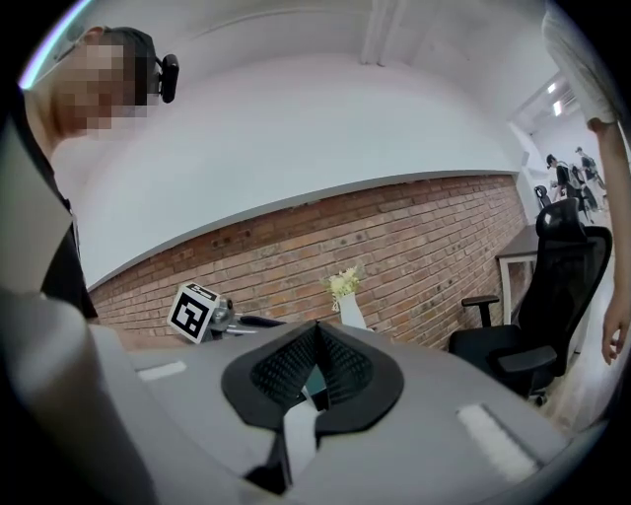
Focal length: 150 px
> From this vantage point, how far off is the spot at (297, 173)? Tell me briefly.
Close to 61.6 centimetres.
> What's the depth of the spot at (315, 299) in this frame? Tell me briefly.
Estimated at 68.6 centimetres.
> Farther one, the spot at (339, 170) or the spot at (314, 208)? Tell me briefly.
The spot at (314, 208) sits farther back.
> Tell me the distance from the viewpoint to the spot at (273, 147). Tell me briefly.
Roughly 62.8 centimetres.
> which one closer to camera, the spot at (292, 206) or the spot at (247, 321)? Tell me briefly.
It's the spot at (247, 321).
> how far between the spot at (315, 299) and the spot at (297, 173)
Tell me briefly.
My estimate is 58.6 centimetres.
